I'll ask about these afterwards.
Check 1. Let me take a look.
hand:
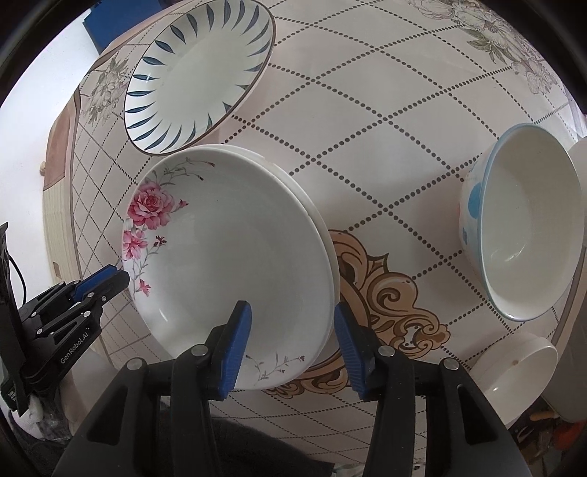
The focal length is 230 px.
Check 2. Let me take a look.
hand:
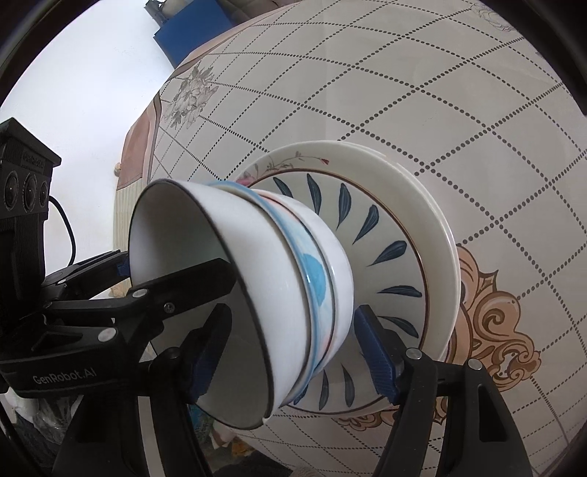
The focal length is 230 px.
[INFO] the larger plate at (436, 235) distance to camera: 94 millimetres
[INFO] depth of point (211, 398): 93 millimetres
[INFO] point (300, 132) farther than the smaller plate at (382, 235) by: 59 millimetres
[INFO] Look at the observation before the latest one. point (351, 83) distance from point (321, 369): 243 millimetres
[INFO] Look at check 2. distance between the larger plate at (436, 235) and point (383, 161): 47 millimetres
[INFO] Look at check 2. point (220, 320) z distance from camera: 101 millimetres
